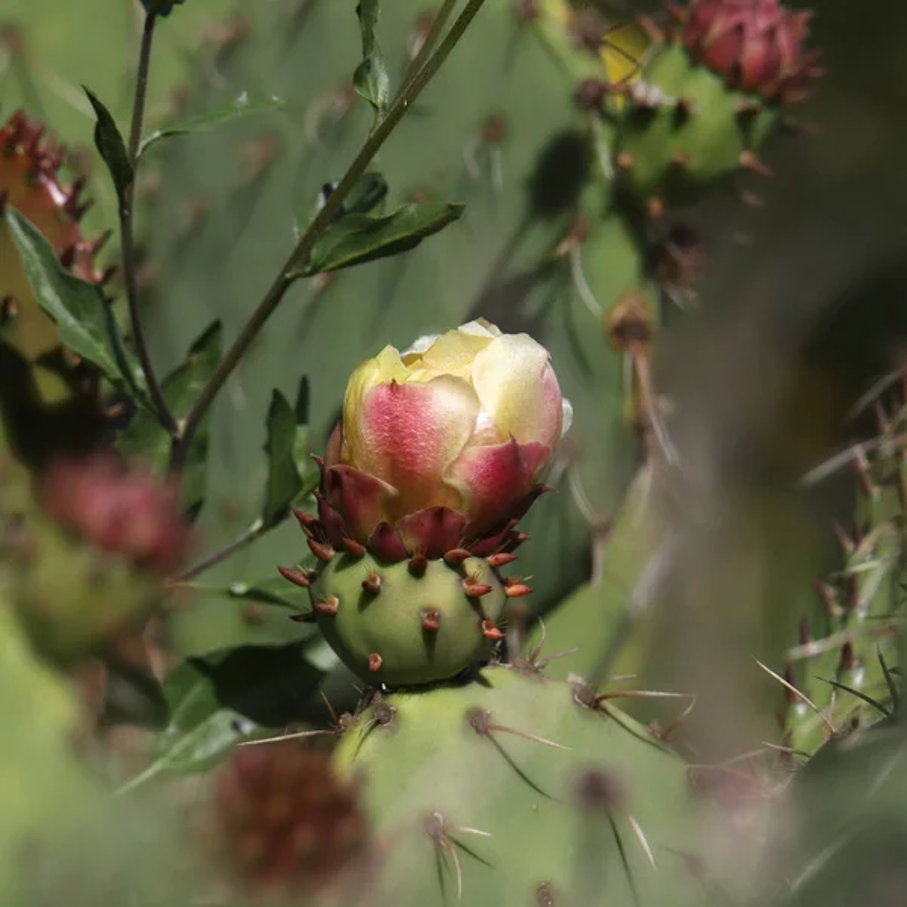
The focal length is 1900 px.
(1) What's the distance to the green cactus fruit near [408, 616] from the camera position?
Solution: 30.4 centimetres
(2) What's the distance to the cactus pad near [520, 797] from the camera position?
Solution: 30.8 centimetres
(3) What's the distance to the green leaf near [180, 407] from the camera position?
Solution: 38.4 centimetres
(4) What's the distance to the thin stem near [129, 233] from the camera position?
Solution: 33.8 centimetres
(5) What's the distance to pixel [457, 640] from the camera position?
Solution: 30.7 centimetres
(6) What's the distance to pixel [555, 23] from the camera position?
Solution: 42.1 centimetres
